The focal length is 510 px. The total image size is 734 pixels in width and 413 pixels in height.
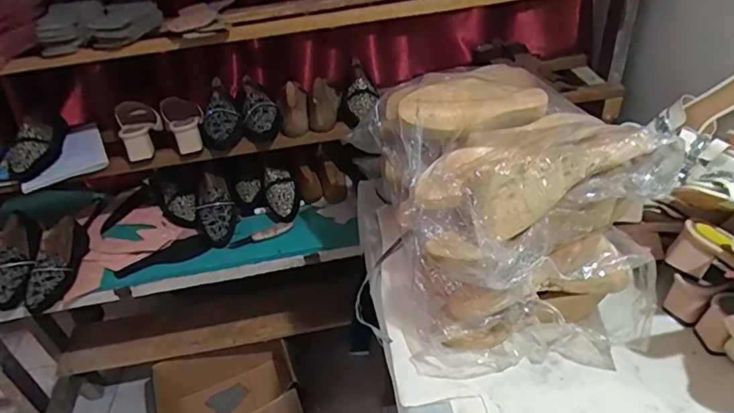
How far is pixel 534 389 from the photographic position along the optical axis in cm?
63.9

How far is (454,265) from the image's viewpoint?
598 millimetres

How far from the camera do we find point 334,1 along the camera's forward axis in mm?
1119

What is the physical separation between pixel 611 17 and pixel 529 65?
8.36 inches

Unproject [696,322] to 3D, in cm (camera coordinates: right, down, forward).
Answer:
(43.9, 15.4, 68.6)

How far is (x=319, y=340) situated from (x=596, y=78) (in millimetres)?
1029

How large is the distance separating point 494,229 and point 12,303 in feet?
3.39

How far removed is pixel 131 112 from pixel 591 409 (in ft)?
3.62

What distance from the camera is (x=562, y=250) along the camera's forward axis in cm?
61.9

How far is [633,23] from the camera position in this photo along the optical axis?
1.18m

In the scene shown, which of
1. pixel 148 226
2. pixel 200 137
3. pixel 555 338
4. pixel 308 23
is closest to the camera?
pixel 555 338

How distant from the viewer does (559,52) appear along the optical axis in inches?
54.53

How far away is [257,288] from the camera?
5.256ft

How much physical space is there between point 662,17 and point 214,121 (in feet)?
3.29

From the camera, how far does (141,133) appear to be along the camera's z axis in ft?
3.58

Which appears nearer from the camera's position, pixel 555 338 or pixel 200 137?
pixel 555 338

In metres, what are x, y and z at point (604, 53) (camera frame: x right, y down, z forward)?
(0.585, -0.376, 1.269)

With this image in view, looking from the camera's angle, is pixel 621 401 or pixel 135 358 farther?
pixel 135 358

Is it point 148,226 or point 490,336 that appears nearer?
point 490,336

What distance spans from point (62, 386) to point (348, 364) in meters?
0.77

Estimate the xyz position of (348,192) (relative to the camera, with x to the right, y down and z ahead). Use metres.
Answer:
(-0.045, -0.035, 1.253)

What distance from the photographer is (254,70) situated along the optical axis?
4.331ft

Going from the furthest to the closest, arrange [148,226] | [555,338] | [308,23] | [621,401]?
[148,226]
[308,23]
[555,338]
[621,401]
